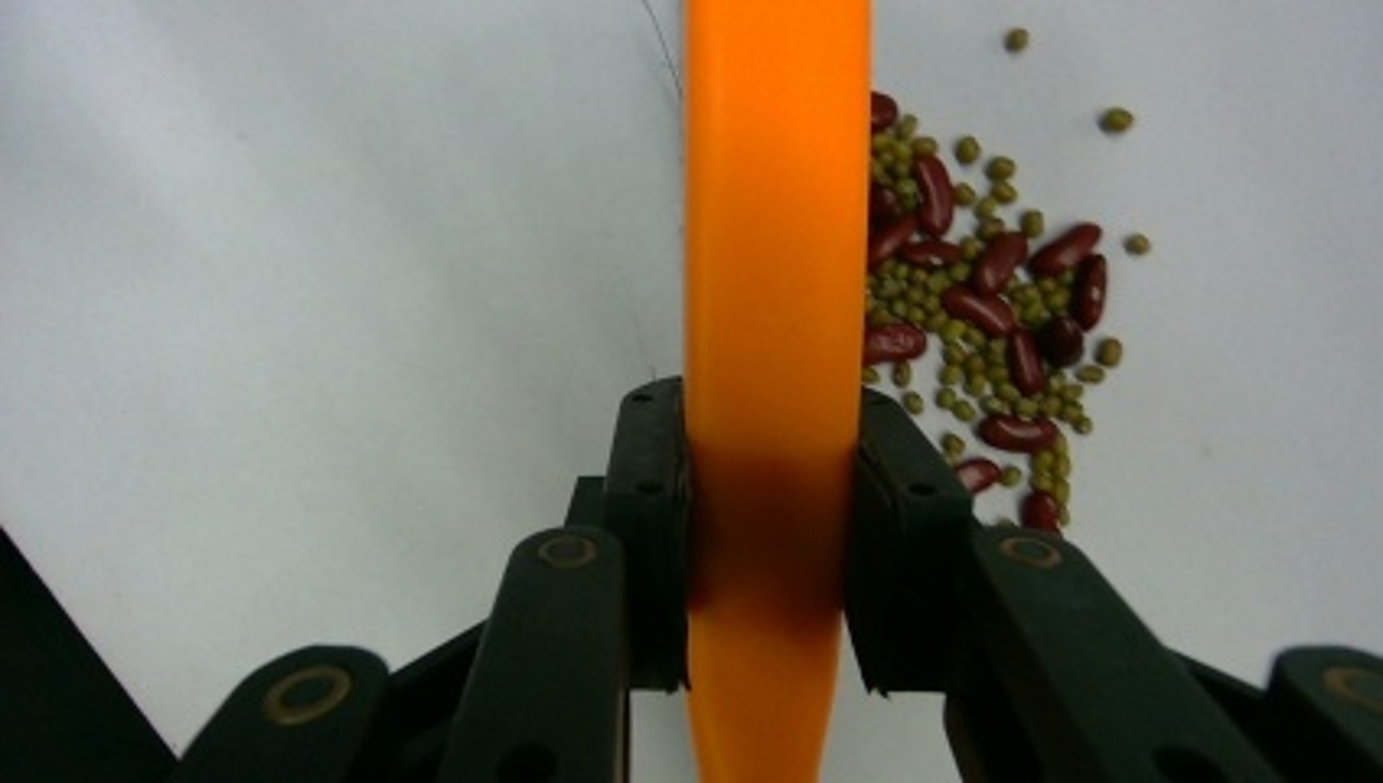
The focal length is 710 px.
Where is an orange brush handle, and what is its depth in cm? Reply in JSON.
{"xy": [774, 53], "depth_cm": 7.4}
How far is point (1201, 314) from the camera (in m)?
0.146
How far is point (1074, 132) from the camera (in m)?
0.142
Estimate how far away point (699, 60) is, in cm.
7.6
